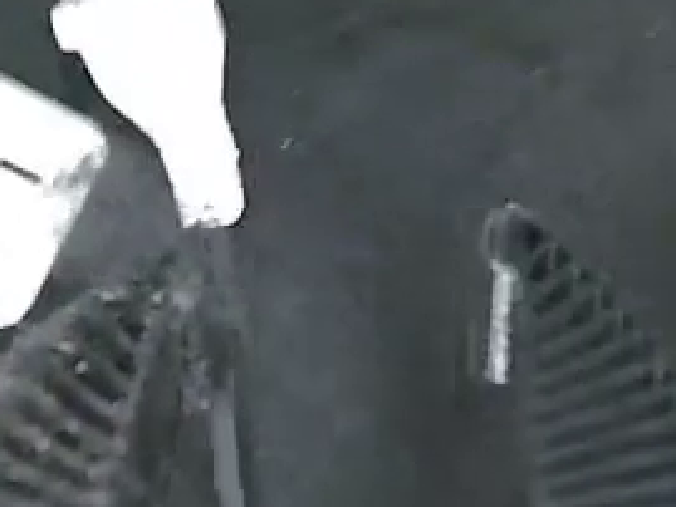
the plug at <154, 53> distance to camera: 169 mm
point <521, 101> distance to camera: 182 mm
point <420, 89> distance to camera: 179 mm
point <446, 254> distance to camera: 184 mm
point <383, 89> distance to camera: 178 mm
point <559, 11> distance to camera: 181 mm
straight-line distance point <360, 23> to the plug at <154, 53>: 33 mm
